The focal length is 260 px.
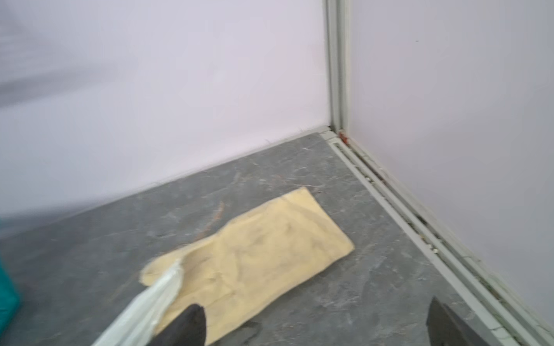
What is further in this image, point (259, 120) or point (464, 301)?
point (259, 120)

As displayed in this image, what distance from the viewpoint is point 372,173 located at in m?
0.442

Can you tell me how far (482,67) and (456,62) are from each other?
0.031m

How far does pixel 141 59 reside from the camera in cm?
42.5

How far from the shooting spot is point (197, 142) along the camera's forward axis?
1.700ft

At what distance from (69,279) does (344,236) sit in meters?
0.356

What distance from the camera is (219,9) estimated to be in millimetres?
417

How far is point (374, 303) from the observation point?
0.276 m

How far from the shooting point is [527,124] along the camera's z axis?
0.211 metres

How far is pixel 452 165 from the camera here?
31.0cm

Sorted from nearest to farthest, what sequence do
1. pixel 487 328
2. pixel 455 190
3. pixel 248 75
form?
1. pixel 487 328
2. pixel 455 190
3. pixel 248 75

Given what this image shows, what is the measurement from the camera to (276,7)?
0.435 meters

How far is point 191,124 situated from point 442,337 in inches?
19.03

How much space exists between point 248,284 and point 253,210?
0.105 metres

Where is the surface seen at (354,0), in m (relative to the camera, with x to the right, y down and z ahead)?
(0.126, -0.259, 0.403)

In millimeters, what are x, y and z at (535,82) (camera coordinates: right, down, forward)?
(226, -75, 196)

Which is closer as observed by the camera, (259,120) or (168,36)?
(168,36)

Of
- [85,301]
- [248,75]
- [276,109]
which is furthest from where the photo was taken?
[276,109]

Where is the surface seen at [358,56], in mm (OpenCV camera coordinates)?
(145, -192, 439)

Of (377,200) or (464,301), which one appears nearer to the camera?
(464,301)

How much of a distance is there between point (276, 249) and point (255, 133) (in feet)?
0.872

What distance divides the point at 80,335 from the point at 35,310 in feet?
0.258

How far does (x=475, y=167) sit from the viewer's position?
27.9cm
